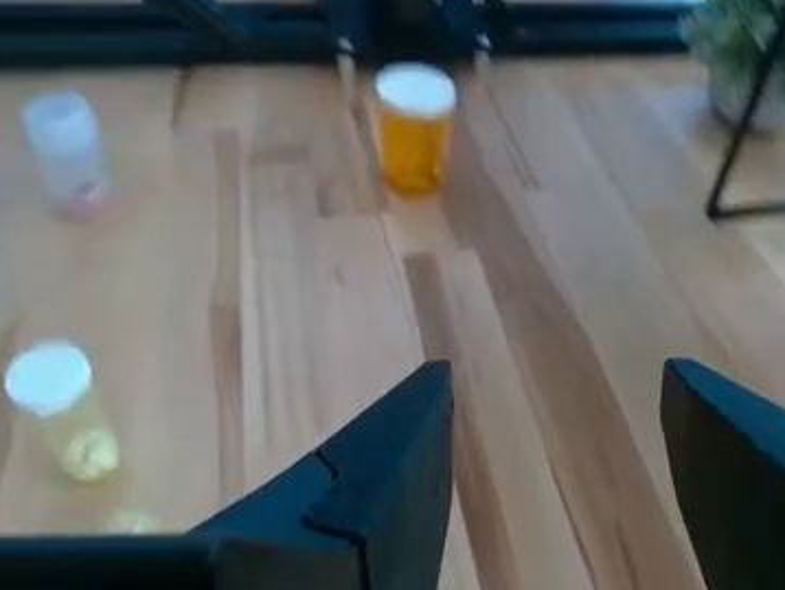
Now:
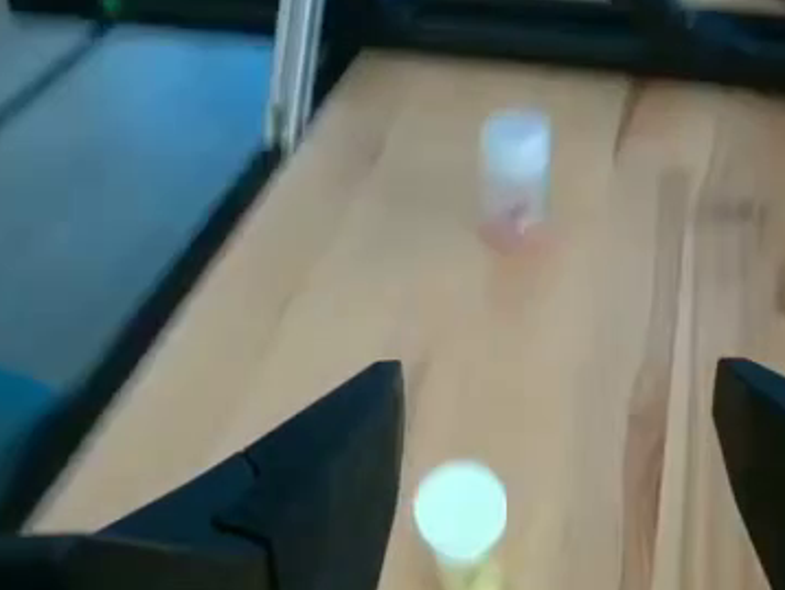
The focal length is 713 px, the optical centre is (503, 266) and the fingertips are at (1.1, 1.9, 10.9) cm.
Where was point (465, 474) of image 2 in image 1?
[56, 352]
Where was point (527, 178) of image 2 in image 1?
[82, 155]
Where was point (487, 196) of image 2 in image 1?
[47, 178]
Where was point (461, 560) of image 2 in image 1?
[53, 412]
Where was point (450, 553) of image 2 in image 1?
[43, 412]
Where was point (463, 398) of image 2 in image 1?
[59, 337]
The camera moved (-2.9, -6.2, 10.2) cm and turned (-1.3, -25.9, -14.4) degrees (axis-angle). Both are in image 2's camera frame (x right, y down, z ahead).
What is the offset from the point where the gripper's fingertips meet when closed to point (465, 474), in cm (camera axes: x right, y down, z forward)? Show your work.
Same point in image 1: (56, 352)
Lens distortion: small
With the camera's turn undone = (56, 352) rotated by (1.3, 25.9, 14.4) degrees = (419, 264)
Parallax in y = 264 - 474 = -210 px
Pixels from centre = 264 - 266 = -2 px
Depth = (focal length · move down - pixels from centre · move ahead) / parallax = (713 · (-6.2) - (-2) · 10.2) / (-210) = (-4420.6 - (-20.4)) / (-210) = -4400.2 / (-210) = 21.0 cm
Right of the camera = (x - centre x) · depth / focal length = (465 - 503) · 21.0 / 713 = -1.1 cm
Down from the camera = (y - centre y) · depth / focal length = (474 - 266) · 21.0 / 713 = 6.1 cm
From the fingertips = (right, down, depth) - fingertips = (-1.1, 6.1, 21.0) - (1.1, 1.9, 10.9) = (-2.2, 4.2, 10.1) cm
Between the fingers? no
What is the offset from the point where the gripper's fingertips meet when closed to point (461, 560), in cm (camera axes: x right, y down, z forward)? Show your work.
Same point in image 1: (53, 412)
Lens distortion: small
With the camera's turn undone = (53, 412) rotated by (1.3, 25.9, 14.4) degrees = (406, 313)
Parallax in y = 313 - 560 = -247 px
Pixels from centre = 313 - 266 = 47 px
Depth = (focal length · move down - pixels from centre · move ahead) / parallax = (713 · (-6.2) - 47 · 10.2) / (-247) = (-4420.6 - 479.4) / (-247) = -4900 / (-247) = 19.8 cm
Right of the camera = (x - centre x) · depth / focal length = (461 - 503) · 19.8 / 713 = -1.2 cm
Down from the camera = (y - centre y) · depth / focal length = (560 - 266) · 19.8 / 713 = 8.2 cm
From the fingertips = (right, down, depth) - fingertips = (-1.2, 8.2, 19.8) - (1.1, 1.9, 10.9) = (-2.3, 6.3, 8.9) cm
Between the fingers? no
